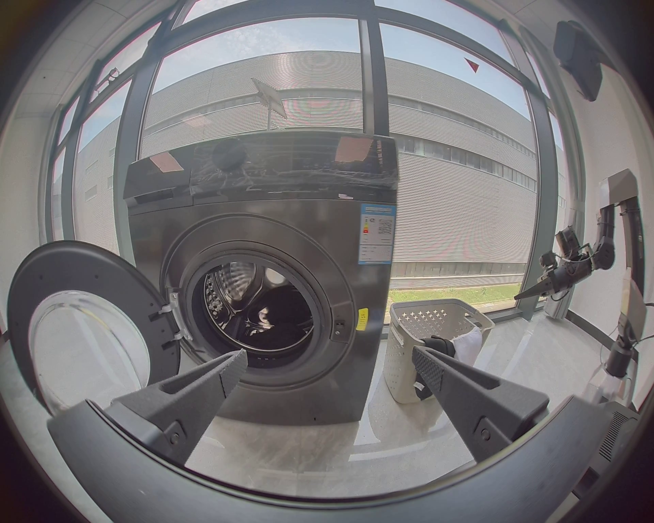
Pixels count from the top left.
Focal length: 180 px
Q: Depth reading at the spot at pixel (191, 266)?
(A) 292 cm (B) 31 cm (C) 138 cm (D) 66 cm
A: (B)
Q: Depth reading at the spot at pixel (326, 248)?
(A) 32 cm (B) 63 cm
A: (A)
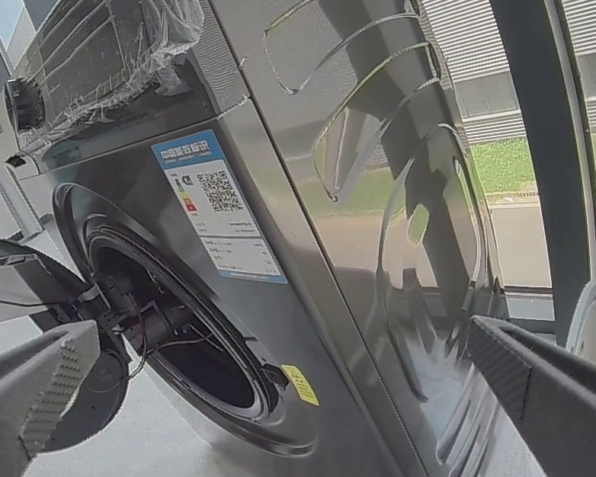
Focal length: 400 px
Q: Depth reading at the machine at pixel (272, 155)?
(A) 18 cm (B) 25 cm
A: (B)
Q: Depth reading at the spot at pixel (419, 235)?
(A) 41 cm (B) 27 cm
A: (A)
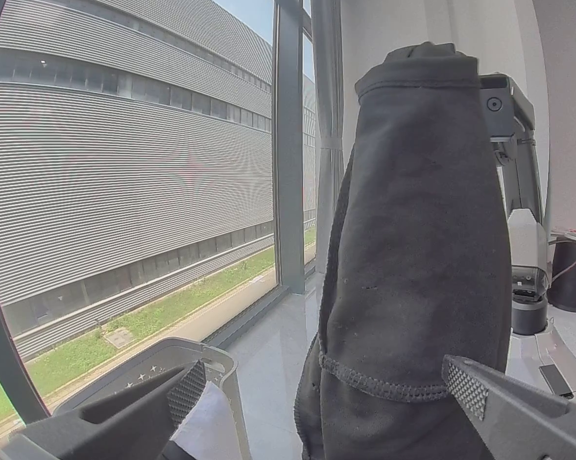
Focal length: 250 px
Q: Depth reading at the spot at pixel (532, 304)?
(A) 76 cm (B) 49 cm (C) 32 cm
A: (C)
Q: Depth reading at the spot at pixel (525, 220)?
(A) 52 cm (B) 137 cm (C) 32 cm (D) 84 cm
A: (C)
